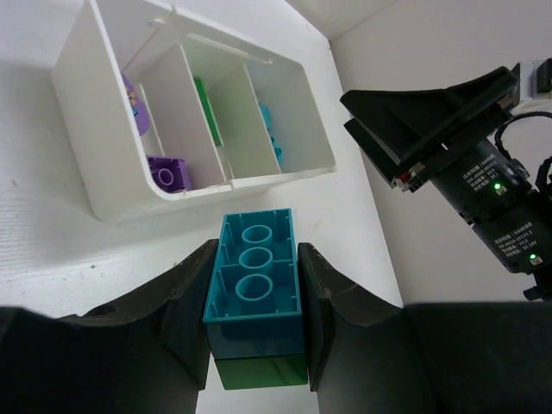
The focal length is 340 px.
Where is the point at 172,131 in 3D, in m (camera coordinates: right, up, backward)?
(-0.093, 0.071, -0.296)

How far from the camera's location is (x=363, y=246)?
63.9 cm

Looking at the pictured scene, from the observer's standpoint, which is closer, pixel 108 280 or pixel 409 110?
pixel 108 280

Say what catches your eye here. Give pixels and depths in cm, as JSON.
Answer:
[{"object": "green brick", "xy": [260, 373], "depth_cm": 11.4}, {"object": "teal brick", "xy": [256, 276], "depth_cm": 11.8}]

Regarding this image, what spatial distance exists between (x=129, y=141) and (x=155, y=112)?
0.127 m

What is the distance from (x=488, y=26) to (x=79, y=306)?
0.834 metres

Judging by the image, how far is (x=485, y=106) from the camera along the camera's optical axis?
0.795 ft

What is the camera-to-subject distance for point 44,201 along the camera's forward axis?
225mm

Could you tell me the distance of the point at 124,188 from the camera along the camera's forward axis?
207mm

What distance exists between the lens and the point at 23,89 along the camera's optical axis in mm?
235

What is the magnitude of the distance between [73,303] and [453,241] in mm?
706

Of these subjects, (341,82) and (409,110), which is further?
(341,82)

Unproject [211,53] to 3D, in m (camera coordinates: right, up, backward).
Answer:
(-0.060, 0.145, -0.307)

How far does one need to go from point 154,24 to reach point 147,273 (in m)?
0.190

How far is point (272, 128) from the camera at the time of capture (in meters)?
0.431

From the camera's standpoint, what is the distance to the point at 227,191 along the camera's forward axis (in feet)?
0.785

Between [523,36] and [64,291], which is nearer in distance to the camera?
[64,291]

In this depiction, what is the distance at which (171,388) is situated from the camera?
7.2 cm
